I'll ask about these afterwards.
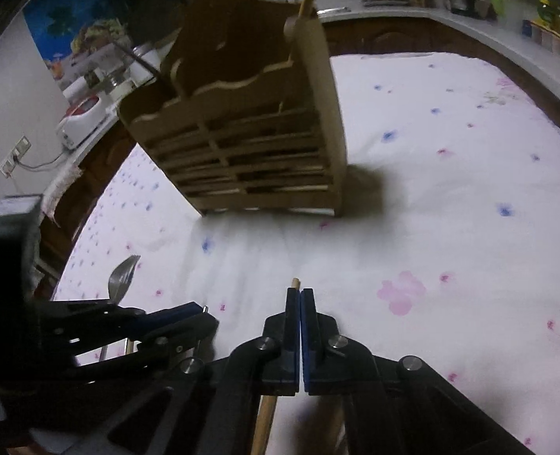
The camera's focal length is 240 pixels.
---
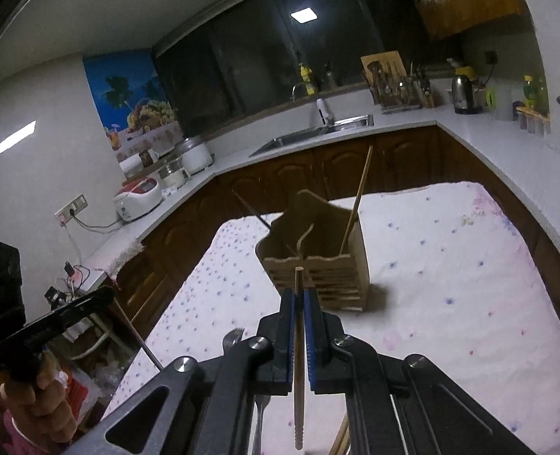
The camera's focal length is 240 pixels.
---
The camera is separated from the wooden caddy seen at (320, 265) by 33 centimeters.
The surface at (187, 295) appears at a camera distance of 58 centimeters.
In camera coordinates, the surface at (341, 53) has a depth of 157 centimeters.
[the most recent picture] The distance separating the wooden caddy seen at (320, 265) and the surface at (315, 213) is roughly 8 centimeters.
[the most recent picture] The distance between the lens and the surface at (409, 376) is 5 centimeters.
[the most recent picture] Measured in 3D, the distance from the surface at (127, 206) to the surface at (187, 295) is 109 centimeters.
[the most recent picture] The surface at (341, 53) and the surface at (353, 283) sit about 200 centimeters from each other.
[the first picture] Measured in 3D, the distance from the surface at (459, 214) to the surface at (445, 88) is 24 centimeters.
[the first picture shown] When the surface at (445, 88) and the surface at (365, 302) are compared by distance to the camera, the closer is the surface at (365, 302).
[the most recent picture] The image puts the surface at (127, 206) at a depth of 132 centimeters.
